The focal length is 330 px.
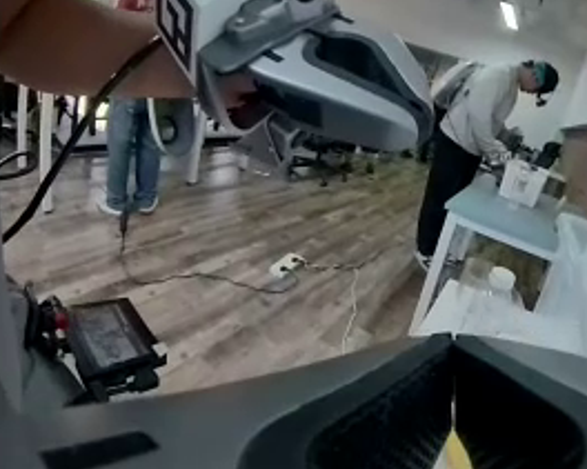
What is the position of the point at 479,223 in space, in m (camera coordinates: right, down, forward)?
(0.740, -0.031, 1.232)

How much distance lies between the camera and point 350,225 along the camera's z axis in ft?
9.053

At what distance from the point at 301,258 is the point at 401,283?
2.106 ft

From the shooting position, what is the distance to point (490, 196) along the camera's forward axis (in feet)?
5.103

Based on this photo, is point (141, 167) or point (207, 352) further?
point (141, 167)

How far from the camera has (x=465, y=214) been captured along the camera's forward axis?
1.291 meters

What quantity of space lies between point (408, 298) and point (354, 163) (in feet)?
8.880

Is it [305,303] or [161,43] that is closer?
[161,43]

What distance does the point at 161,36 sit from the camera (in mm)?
236

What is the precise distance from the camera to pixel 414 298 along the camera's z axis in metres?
1.955

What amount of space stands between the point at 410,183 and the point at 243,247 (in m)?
2.739

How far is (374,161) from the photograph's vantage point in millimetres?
4656

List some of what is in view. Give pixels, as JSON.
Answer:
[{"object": "person", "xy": [481, 143]}]

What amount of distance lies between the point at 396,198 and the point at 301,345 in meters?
2.393

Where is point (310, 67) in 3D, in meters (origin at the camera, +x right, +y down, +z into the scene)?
(0.004, -0.089, 0.175)

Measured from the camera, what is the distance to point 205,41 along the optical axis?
18.9 cm

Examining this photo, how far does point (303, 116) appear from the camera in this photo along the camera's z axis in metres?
0.190

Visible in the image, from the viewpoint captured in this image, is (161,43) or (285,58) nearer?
(285,58)
